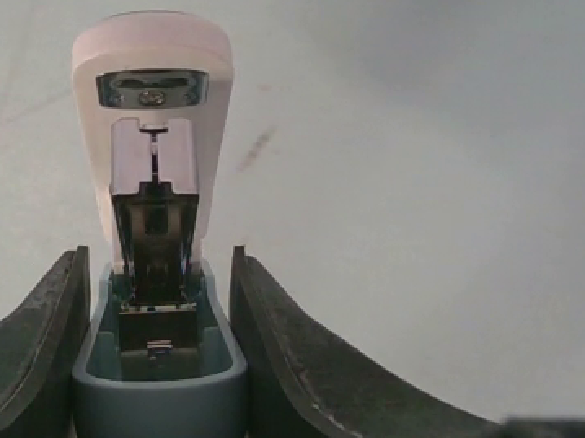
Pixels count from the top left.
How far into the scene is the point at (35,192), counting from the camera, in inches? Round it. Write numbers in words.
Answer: Twelve inches
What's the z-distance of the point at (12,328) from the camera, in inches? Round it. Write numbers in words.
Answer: Four inches
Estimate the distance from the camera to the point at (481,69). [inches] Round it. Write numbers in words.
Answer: Ten inches
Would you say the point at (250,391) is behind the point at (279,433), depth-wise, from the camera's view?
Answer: Yes
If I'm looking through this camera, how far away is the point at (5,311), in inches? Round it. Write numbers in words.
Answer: Thirteen inches
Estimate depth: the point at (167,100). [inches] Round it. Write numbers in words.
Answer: Five inches
